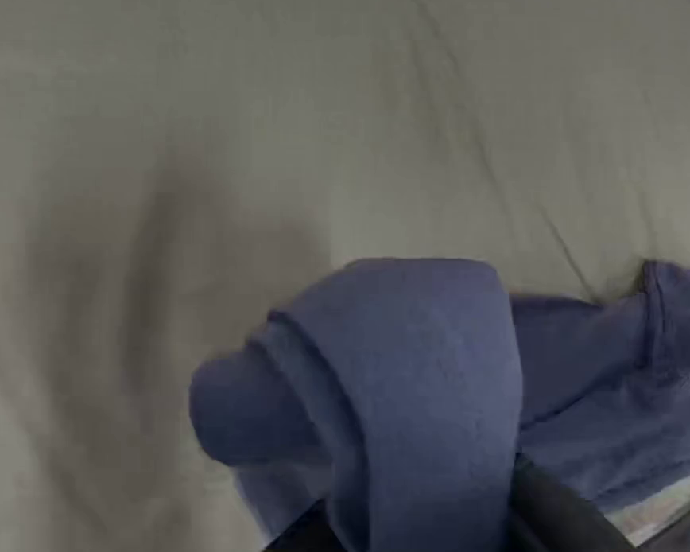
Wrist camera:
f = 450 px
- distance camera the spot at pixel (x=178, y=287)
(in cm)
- Estimated at 23.3 cm.
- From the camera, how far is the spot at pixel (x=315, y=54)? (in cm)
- About 30.6 cm.
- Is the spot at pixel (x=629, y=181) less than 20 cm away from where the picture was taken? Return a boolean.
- false
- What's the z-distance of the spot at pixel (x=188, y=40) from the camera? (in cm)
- 28.4 cm from the camera.
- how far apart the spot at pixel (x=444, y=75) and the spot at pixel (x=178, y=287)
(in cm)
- Somewhere around 25.4 cm.
